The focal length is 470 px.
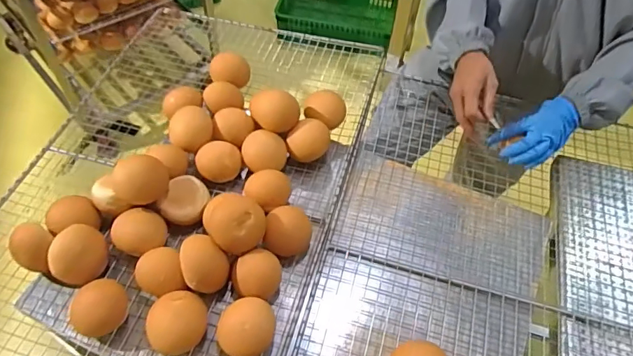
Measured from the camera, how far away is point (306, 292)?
69.8cm

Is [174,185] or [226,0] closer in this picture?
[174,185]

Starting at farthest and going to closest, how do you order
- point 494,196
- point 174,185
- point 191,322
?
point 494,196 → point 174,185 → point 191,322

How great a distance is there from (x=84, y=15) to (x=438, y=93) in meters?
1.222

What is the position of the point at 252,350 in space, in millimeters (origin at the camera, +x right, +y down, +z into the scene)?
(-86, 232, 624)

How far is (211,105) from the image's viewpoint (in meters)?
0.886

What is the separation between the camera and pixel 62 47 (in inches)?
62.57

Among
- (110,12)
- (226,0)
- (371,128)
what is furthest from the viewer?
(226,0)

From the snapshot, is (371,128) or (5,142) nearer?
(371,128)

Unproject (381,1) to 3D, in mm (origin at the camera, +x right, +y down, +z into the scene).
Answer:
(345, -932, 2510)

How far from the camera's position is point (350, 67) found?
98.0cm

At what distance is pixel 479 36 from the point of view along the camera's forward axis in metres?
0.811

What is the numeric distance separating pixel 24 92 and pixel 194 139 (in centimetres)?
159.9

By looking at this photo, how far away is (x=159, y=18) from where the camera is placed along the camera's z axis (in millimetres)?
1757

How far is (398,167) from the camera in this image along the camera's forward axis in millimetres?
857

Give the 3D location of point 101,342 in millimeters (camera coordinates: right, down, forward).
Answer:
(-296, 227, 647)

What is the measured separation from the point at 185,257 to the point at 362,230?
11.24 inches

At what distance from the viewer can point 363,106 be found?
93.0 cm

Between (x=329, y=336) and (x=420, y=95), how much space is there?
534 mm

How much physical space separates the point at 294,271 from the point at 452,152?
0.376m

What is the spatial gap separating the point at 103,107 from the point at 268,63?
0.978 m

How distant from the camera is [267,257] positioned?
0.672 m

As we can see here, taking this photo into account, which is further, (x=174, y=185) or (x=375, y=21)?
(x=375, y=21)
